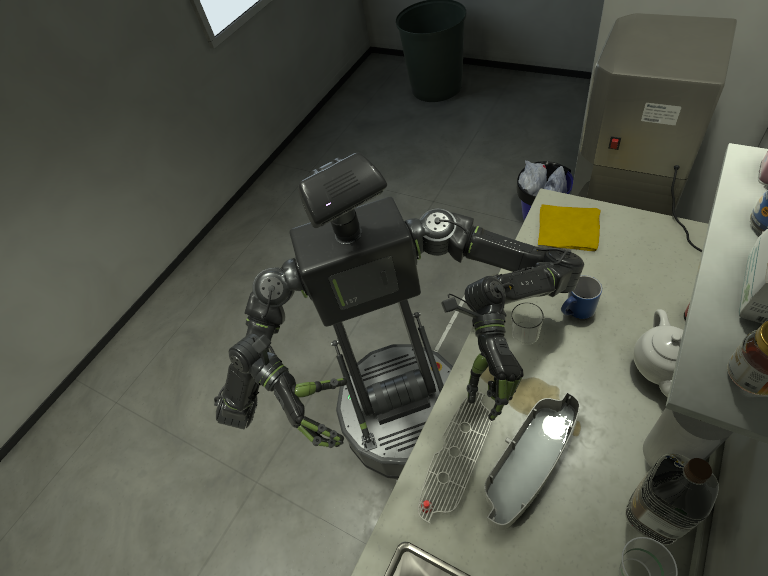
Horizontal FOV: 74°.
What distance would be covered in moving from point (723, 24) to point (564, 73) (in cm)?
226.7

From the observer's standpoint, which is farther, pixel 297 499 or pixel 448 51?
pixel 448 51

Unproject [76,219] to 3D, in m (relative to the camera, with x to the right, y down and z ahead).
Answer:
(-1.459, -0.325, 2.432)

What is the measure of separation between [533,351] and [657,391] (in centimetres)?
30.1

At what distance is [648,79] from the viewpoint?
137.7 centimetres

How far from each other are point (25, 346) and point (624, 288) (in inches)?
100.38

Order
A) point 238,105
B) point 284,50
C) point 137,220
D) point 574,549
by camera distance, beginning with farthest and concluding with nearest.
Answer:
point 284,50 > point 238,105 > point 137,220 > point 574,549

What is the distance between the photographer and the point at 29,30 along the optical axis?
2.037 meters

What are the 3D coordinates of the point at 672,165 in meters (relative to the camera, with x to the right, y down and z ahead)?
(0.864, -0.367, 1.536)

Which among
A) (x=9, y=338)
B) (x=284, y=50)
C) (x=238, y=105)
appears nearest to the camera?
(x=9, y=338)

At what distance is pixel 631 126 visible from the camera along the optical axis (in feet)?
4.918

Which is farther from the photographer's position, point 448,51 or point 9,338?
point 448,51

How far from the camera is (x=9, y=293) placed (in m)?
2.262

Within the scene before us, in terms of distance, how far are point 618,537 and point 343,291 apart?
812mm

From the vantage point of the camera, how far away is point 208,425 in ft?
7.818

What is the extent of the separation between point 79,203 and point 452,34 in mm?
2398

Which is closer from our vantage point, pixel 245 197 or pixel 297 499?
pixel 297 499

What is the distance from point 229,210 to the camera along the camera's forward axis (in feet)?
10.810

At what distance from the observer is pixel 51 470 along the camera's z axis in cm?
237.1

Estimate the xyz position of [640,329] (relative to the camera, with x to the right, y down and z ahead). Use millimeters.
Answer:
(671, 109, 1341)

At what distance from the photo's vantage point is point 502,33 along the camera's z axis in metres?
3.585

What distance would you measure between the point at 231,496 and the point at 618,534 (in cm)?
161.8

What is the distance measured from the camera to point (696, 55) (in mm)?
1396
